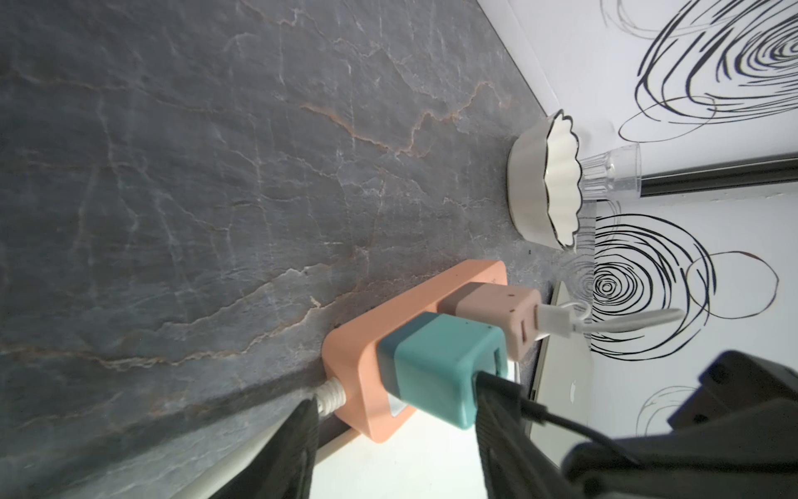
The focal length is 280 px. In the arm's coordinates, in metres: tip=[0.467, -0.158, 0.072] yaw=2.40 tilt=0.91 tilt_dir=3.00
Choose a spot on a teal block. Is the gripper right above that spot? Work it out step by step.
Teal block: pixel (436, 371)
Where the gripper would land: (303, 361)
Offset right in the picture ≈ 0.018 m
Offset up in the picture ≈ 0.008 m (measured in the arm's xy plane; from this camera angle, the point appears below the landing spot)
Picture right, in the arm's axes = (cos(yaw), sin(yaw)) = (cos(2.40), sin(2.40)) = (-0.737, 0.675)
Picture up, in the arm's axes = (-sin(yaw), cos(yaw)) = (-0.675, -0.737)
Move = offset right · picture right + offset up · picture up = 0.018 · (-0.737, 0.675) + 0.008 · (-0.675, -0.737) = (-0.019, 0.006) m
Target = tip + move = (0.467, -0.158) + (-0.019, 0.006) = (0.448, -0.152) m
Length of the move = √((-0.019)² + 0.006²) = 0.01992 m
Lined up (within 0.02 m)? 0.01992 < 0.02, so yes
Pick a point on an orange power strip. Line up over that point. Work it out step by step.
Orange power strip: pixel (358, 341)
Where the gripper would land: (303, 361)
Offset right in the picture ≈ 0.014 m
Offset up in the picture ≈ 0.011 m
Picture right, in the arm's axes = (cos(yaw), sin(yaw)) = (cos(2.40), sin(2.40)) = (-0.737, 0.675)
Picture up, in the arm's axes = (-sin(yaw), cos(yaw)) = (-0.675, -0.737)
Move = offset right · picture right + offset up · picture up = 0.014 · (-0.737, 0.675) + 0.011 · (-0.675, -0.737) = (-0.018, 0.001) m
Target = tip + move = (0.467, -0.158) + (-0.018, 0.001) = (0.449, -0.157) m
Length of the move = √((-0.018)² + 0.001²) = 0.018 m
Lined up before the move (within 0.02 m)? 0.018 < 0.02, so yes
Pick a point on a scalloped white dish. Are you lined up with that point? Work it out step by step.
Scalloped white dish: pixel (544, 185)
Where the gripper would land: (303, 361)
Offset right in the picture ≈ 0.217 m
Offset up in the picture ≈ 0.108 m
Picture right, in the arm's axes = (cos(yaw), sin(yaw)) = (cos(2.40), sin(2.40)) = (-0.737, 0.675)
Picture up, in the arm's axes = (-sin(yaw), cos(yaw)) = (-0.675, -0.737)
Move = offset right · picture right + offset up · picture up = 0.217 · (-0.737, 0.675) + 0.108 · (-0.675, -0.737) = (-0.233, 0.067) m
Target = tip + move = (0.467, -0.158) + (-0.233, 0.067) = (0.234, -0.091) m
Length of the move = √((-0.233)² + 0.067²) = 0.242 m
Lined up (within 0.02 m)? 0.242 ≥ 0.02, so no
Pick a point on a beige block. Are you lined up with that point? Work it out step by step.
Beige block: pixel (487, 310)
Where the gripper would land: (303, 361)
Offset right in the picture ≈ 0.068 m
Offset up in the picture ≈ 0.022 m
Picture right, in the arm's axes = (cos(yaw), sin(yaw)) = (cos(2.40), sin(2.40)) = (-0.737, 0.675)
Picture up, in the arm's axes = (-sin(yaw), cos(yaw)) = (-0.675, -0.737)
Move = offset right · picture right + offset up · picture up = 0.068 · (-0.737, 0.675) + 0.022 · (-0.675, -0.737) = (-0.065, 0.030) m
Target = tip + move = (0.467, -0.158) + (-0.065, 0.030) = (0.402, -0.128) m
Length of the move = √((-0.065)² + 0.030²) = 0.072 m
Lined up (within 0.02 m)? 0.072 ≥ 0.02, so no
